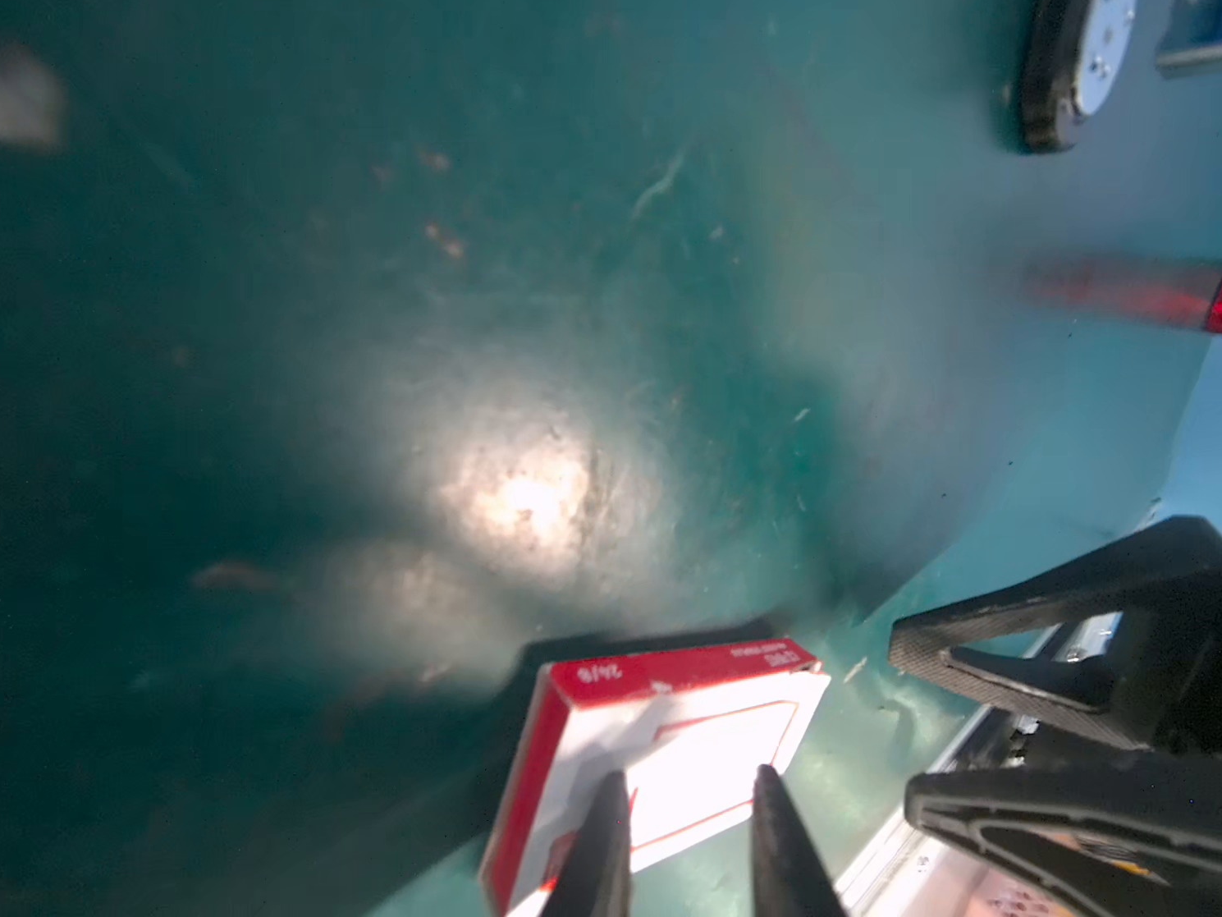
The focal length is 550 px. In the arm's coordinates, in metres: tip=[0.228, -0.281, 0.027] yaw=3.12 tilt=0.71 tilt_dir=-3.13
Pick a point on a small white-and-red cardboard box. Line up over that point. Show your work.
Small white-and-red cardboard box: at (705, 733)
Going straight down, the gripper lands at: (655, 759)
Error right in the image ≈ 0.012 m
Error up in the image ≈ -0.003 m
Image right, in the arm's axes = (cos(yaw), sin(yaw)) = (cos(3.12), sin(3.12)) = (-1.000, 0.022)
Image up, in the arm's axes = (-sin(yaw), cos(yaw)) = (-0.022, -1.000)
Move = error right × image right + error up × image up = 0.012 × (-1.000, 0.022) + (-0.003) × (-0.022, -1.000) = (-0.012, 0.003) m
Target = tip + move = (0.228, -0.281) + (-0.012, 0.003) = (0.216, -0.278) m
Distance to move = √((-0.012)² + 0.003²) = 0.012 m
Lined up before moving (within 0.02 m)? 0.012 < 0.02, so yes
